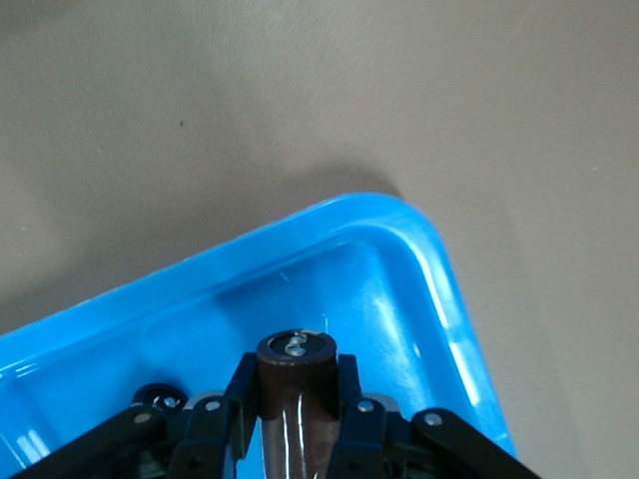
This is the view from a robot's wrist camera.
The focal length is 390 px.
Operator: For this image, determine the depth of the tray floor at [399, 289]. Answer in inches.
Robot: 7 inches or so.
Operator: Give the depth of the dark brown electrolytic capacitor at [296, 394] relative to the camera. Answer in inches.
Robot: 5 inches or so.
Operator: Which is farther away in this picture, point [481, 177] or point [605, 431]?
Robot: I think point [605, 431].
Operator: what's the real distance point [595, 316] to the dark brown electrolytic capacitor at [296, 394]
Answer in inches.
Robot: My estimate is 7 inches.
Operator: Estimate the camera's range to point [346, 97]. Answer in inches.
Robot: 7 inches or so.
